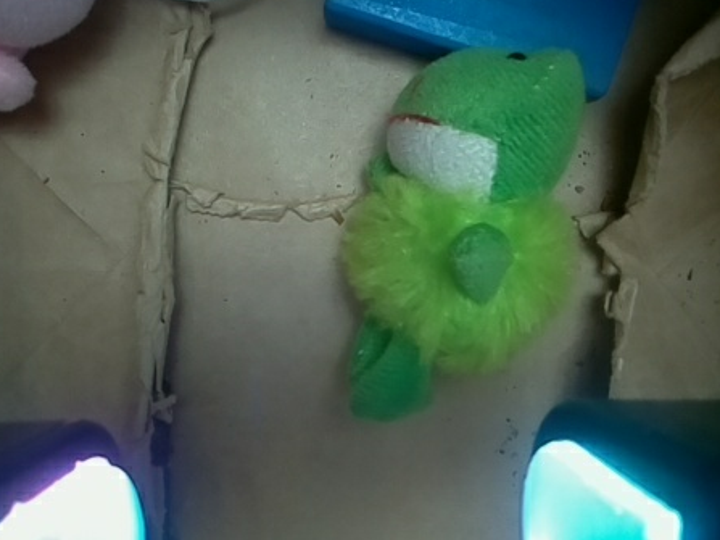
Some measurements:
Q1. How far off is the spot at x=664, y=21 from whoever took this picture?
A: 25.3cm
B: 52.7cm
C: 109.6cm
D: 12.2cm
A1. D

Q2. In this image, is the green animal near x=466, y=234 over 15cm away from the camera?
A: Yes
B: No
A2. B

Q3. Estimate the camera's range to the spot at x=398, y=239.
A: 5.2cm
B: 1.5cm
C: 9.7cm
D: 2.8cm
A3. C

